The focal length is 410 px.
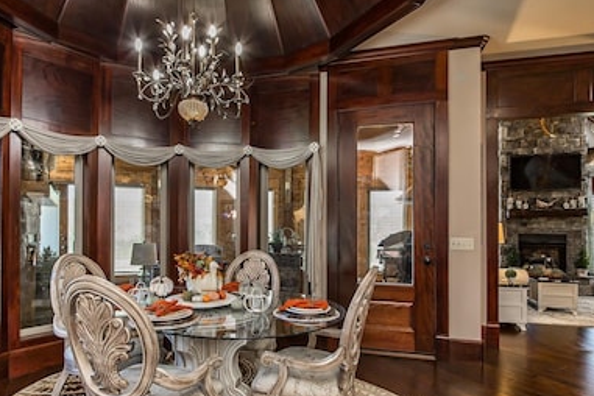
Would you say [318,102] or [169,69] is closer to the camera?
[169,69]

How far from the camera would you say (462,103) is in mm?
4128

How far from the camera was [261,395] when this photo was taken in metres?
2.12

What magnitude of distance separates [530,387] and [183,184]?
3779 mm

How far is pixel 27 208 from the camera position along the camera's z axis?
3.61 m

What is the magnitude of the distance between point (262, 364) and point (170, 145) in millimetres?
3013

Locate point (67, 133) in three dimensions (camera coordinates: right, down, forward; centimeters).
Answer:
(-219, -60, 384)

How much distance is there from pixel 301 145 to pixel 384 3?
1571 millimetres

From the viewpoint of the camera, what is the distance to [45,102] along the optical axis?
3708 millimetres

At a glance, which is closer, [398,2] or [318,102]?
[398,2]

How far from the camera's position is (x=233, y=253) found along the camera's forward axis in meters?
4.68

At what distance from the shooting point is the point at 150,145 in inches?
173

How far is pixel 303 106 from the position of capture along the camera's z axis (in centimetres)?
464

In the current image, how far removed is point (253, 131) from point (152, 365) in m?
3.39

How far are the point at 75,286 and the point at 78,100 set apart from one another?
294 cm

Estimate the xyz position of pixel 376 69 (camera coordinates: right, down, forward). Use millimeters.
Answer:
(810, -1314, 4404)

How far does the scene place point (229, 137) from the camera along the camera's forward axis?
4685mm

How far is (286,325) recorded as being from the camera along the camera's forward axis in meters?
2.26

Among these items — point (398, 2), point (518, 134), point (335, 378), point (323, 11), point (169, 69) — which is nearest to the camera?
point (335, 378)

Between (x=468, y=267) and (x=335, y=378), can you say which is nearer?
(x=335, y=378)

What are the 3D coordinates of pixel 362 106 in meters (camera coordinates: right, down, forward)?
(0.67, -0.94, 4.41)

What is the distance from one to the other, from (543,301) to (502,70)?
3.64 metres

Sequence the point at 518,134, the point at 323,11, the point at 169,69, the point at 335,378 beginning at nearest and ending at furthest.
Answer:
the point at 335,378, the point at 169,69, the point at 323,11, the point at 518,134
